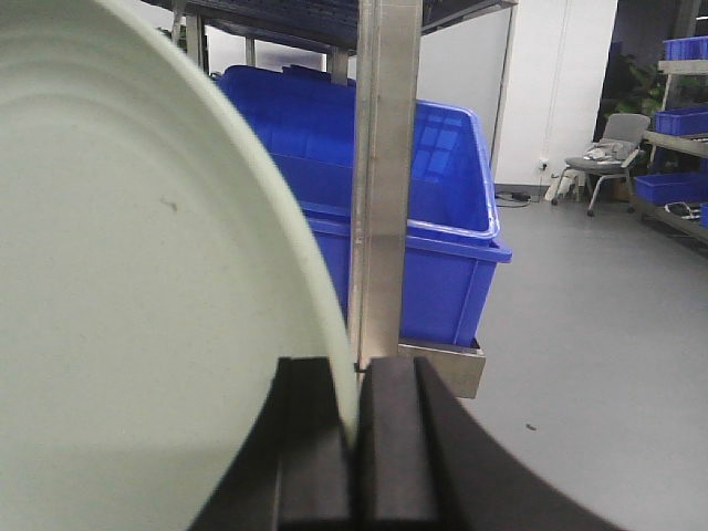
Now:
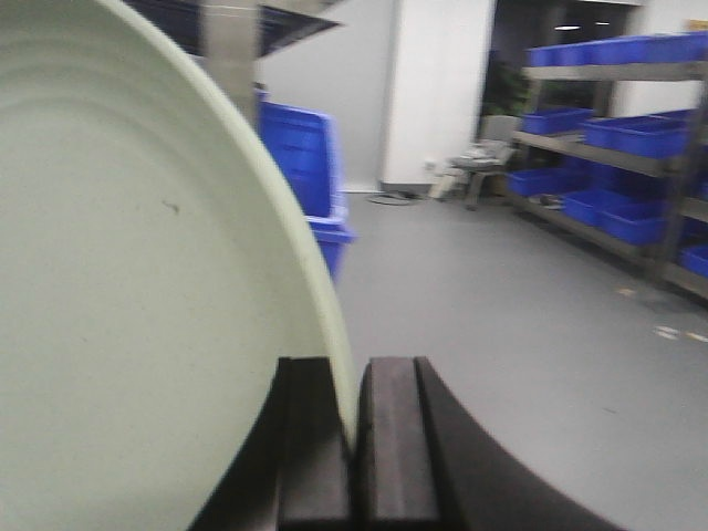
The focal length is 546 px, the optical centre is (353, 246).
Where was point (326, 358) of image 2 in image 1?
on the gripper
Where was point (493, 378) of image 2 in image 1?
[621, 411]
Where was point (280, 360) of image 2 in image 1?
on the gripper
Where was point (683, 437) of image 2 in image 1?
out of view
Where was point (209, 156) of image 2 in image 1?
moved
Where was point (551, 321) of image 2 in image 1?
[689, 348]
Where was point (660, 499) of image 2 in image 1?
out of view
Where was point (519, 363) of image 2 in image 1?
[652, 395]
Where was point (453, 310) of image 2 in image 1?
[571, 328]
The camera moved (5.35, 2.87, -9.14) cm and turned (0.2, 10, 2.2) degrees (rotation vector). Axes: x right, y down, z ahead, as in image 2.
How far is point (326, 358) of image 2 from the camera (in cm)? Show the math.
Match in image 1: it moves with the camera, so can't triangulate
Estimated depth ~ 10.8 cm
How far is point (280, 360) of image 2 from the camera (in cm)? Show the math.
Match in image 1: it moves with the camera, so can't triangulate
Estimated depth ~ 10.9 cm
